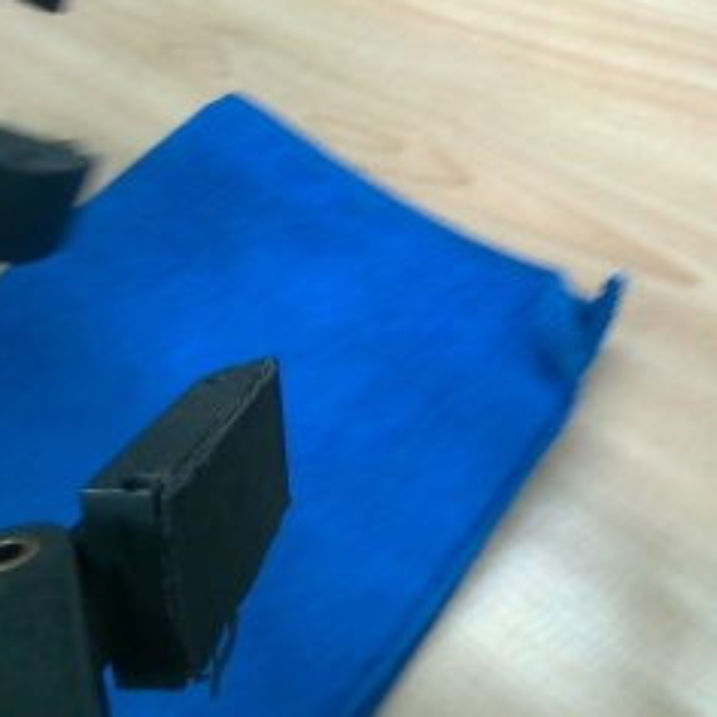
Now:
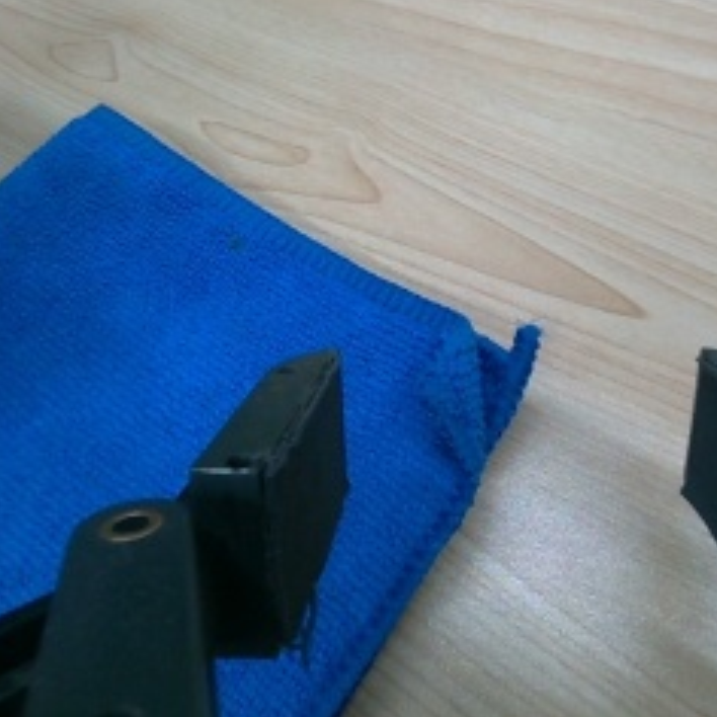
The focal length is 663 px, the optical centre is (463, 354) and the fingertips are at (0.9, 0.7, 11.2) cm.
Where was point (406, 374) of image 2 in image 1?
[508, 316]
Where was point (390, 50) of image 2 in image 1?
[469, 62]
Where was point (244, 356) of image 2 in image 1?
[354, 309]
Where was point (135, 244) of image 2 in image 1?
[255, 215]
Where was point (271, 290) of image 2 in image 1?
[380, 252]
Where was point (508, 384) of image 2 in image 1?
[596, 325]
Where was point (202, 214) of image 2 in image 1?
[320, 187]
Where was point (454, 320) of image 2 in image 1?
[544, 277]
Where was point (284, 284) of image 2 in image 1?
[392, 247]
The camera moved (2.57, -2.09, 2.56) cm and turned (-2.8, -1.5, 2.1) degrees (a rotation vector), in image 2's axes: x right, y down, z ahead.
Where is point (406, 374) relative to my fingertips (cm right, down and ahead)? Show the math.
Match in image 1: (508, 316)
Lens distortion: small
Corrected for the turn = (508, 316) rotated by (2.8, 1.5, -2.1) degrees = (524, 281)
Shift in x = 524 - 406 = 118 px
Pixels from centre = 524 - 463 = 61 px
Depth = (focal length * move right - pixels from centre * move ahead) / shift = (663 * 2.57 - 61 * 2.56) / 118 = (1703.91 - 156.16) / 118 = 1547.75 / 118 = 13.1 cm
Right of the camera = (x - centre x) * depth / focal length = (406 - 463) * 13.1 / 663 = -1.1 cm
Down from the camera = (y - centre y) * depth / focal length = (374 - 354) * 13.1 / 663 = 0.4 cm
From the fingertips = (right, down, depth) - fingertips = (-1.1, 0.4, 13.1) - (0.9, 0.7, 11.2) = (-2.0, -0.3, 1.9) cm
Between the fingers? no
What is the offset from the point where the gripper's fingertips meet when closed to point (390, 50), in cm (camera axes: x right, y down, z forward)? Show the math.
Match in image 1: (469, 62)
Lens distortion: small
Corrected for the turn = (469, 62) rotated by (2.8, 1.5, -2.1) degrees = (475, 22)
Shift in x = 475 - 390 = 85 px
Pixels from centre = 475 - 463 = 12 px
Depth = (focal length * move right - pixels from centre * move ahead) / shift = (663 * 2.57 - 12 * 2.56) / 85 = (1703.91 - 30.72) / 85 = 1673.19 / 85 = 19.7 cm
Right of the camera = (x - centre x) * depth / focal length = (390 - 463) * 19.7 / 663 = -2.2 cm
Down from the camera = (y - centre y) * depth / focal length = (50 - 354) * 19.7 / 663 = -9.0 cm
From the fingertips = (right, down, depth) - fingertips = (-2.2, -9.0, 19.7) - (0.9, 0.7, 11.2) = (-3.1, -9.7, 8.5) cm
Between the fingers? no
